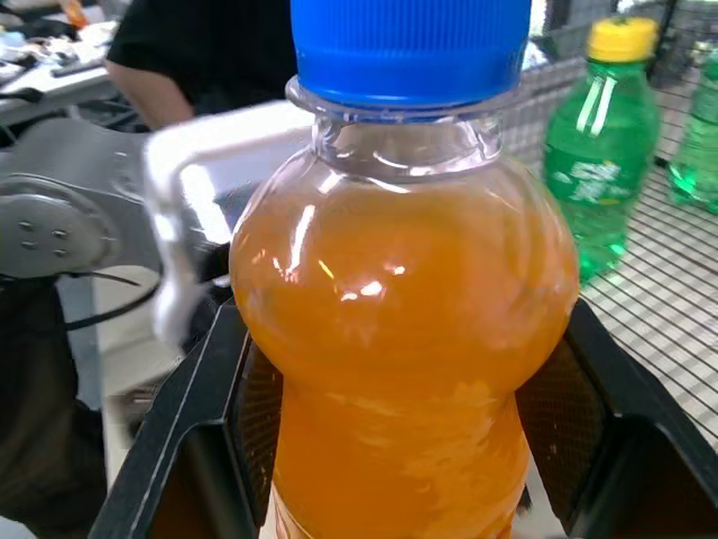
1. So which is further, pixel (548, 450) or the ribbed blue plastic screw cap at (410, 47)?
I'd go with pixel (548, 450).
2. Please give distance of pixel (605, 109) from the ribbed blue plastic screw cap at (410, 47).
Close to 9.3 inches.
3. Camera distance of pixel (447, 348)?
The camera is 2.3 inches from pixel (447, 348).
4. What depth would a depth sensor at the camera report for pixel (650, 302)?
It's 11.2 inches away.
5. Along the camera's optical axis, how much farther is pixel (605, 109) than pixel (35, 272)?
My estimate is 1.5 inches.
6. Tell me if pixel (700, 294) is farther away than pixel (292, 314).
Yes.
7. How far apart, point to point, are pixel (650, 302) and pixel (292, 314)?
~11.9 inches
